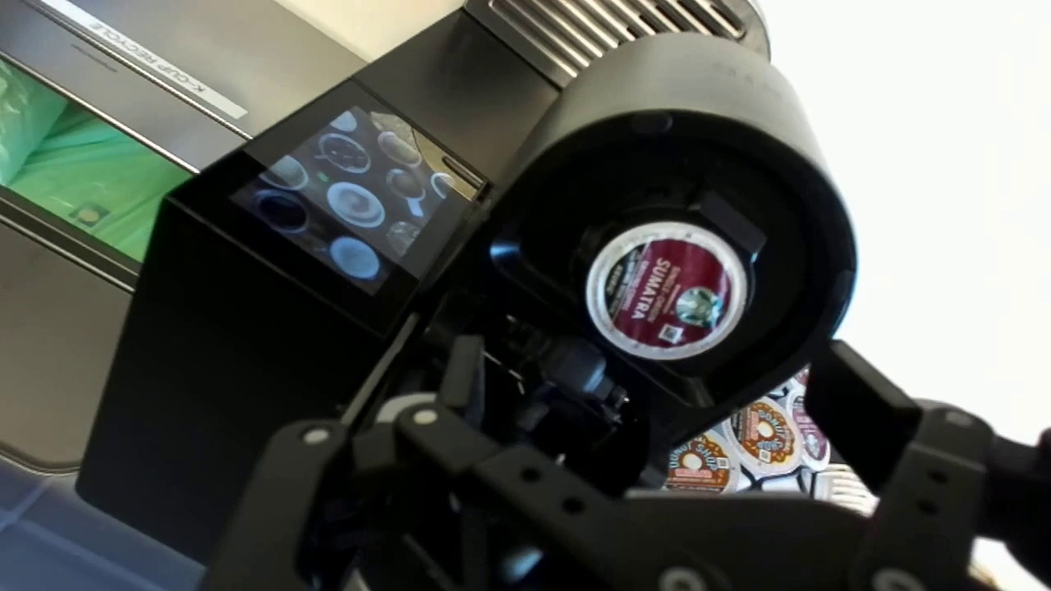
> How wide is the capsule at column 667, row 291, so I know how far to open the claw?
Best guess: 5.1 cm.
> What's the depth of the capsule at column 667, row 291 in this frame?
The camera is 19.4 cm from the capsule at column 667, row 291.
